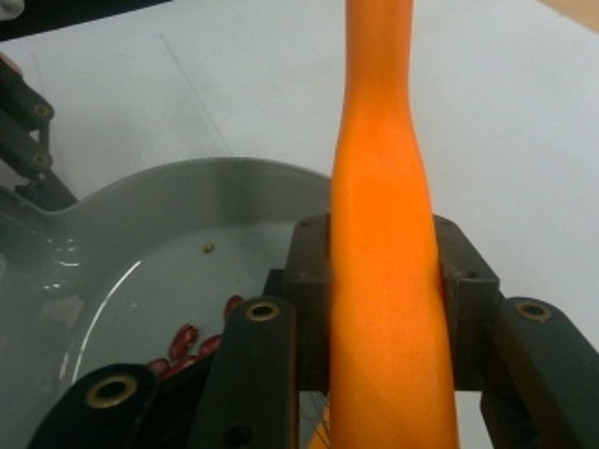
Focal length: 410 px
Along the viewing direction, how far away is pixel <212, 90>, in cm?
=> 28.9 cm from the camera.
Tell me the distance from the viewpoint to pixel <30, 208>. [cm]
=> I'd say 19.2 cm.
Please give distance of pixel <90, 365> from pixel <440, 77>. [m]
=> Around 0.270 m, point to point.
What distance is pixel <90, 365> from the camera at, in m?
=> I'd estimate 0.183 m.
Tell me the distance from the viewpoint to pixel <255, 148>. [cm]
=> It's 25.3 cm away.
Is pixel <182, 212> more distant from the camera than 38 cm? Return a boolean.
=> false
